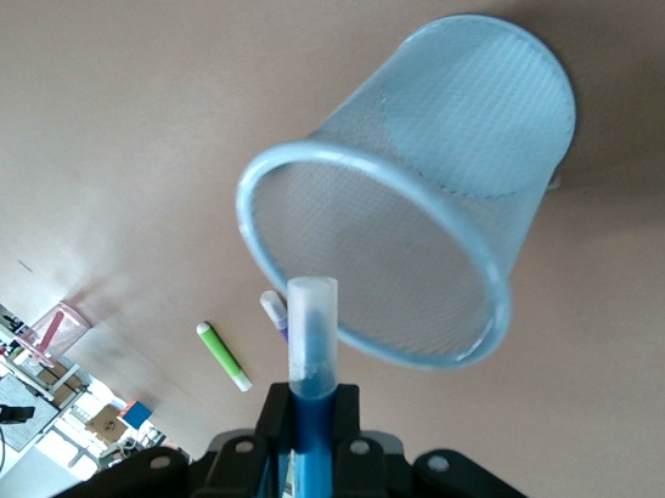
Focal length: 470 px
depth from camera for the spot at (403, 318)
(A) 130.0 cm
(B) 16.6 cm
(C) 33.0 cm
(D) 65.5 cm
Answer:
B
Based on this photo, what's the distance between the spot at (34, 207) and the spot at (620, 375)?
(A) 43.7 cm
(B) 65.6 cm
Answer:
B
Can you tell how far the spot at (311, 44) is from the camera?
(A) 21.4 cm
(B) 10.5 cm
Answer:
A
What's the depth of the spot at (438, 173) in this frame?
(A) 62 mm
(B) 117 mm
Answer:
B
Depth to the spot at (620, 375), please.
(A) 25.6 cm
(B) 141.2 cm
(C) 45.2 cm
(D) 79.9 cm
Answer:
A
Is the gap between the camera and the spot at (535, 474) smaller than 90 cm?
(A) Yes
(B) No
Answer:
A
